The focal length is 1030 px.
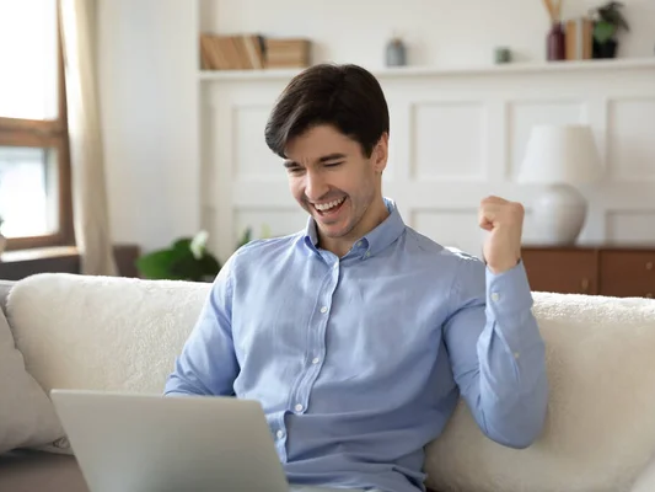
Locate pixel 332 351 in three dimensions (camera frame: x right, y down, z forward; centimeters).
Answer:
(1, 18, 180)

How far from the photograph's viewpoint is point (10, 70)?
478 cm

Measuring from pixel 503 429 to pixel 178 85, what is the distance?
4.04m

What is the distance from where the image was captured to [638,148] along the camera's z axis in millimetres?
4804

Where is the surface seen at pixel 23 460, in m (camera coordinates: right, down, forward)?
(-0.63, 0.44, 2.12)

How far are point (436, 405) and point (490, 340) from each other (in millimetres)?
251

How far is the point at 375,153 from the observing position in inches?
73.7

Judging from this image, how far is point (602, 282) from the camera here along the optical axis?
442cm

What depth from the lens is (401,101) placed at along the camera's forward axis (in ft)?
16.7

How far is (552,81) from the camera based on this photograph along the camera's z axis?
488 cm

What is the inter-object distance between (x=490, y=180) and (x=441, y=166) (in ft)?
0.84

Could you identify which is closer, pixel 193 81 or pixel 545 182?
pixel 545 182

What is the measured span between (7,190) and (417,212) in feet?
6.43

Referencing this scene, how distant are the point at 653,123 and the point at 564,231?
0.72 m

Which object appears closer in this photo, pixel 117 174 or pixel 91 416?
pixel 91 416

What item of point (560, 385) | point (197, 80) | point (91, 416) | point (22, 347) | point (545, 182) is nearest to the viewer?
point (91, 416)

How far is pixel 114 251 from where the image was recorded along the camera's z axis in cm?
533

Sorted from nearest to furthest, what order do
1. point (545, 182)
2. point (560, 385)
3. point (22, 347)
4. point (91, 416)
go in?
point (91, 416)
point (560, 385)
point (22, 347)
point (545, 182)

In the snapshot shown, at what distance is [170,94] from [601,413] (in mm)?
4017

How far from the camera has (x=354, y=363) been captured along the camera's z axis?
1.77 metres

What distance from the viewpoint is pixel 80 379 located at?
87.0 inches

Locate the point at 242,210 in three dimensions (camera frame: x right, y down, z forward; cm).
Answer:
(-44, -18, 538)

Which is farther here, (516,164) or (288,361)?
(516,164)
